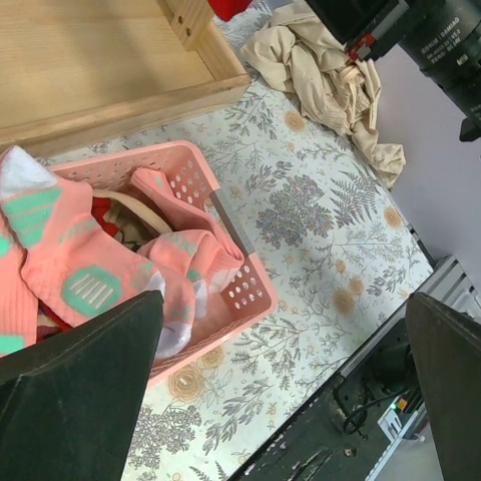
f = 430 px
On which side, left or right, of the fingers is the basket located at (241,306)? Tell me briefly.
Should be left.
What depth does the camera see the basket at in inches? Tell me briefly.
The basket sits about 19.5 in away.
